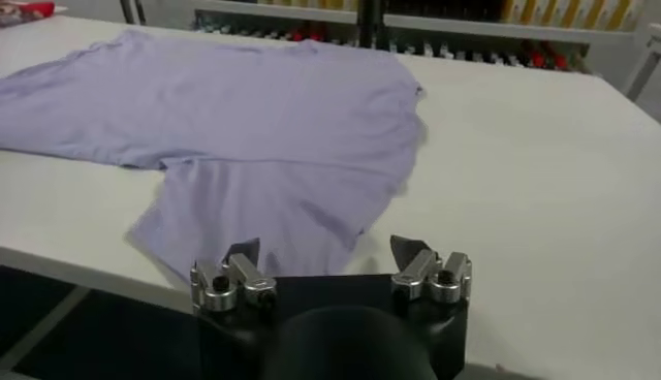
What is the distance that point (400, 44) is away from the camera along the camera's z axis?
1.557 meters

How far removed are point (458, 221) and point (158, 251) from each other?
0.231 metres

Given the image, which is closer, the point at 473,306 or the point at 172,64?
the point at 473,306

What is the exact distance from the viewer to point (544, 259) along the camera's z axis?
0.252m

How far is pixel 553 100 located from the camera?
499mm

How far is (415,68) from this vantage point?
0.580 meters

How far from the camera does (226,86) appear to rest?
1.564ft

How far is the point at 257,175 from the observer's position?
318 mm

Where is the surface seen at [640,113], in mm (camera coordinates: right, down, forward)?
(428, -113, 474)

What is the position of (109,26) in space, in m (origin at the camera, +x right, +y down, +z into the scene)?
(-0.457, -0.341, 0.691)

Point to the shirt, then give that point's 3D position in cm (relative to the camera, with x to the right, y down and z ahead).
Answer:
(259, 115), at (-9.0, -9.5, 41.3)

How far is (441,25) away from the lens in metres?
1.290

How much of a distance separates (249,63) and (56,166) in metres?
0.322

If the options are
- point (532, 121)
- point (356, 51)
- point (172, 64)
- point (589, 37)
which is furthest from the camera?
point (589, 37)

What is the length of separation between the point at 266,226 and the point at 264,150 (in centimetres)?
11.2

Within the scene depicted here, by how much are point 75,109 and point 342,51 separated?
42.7 cm

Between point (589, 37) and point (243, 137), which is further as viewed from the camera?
point (589, 37)

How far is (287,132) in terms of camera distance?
0.382 meters
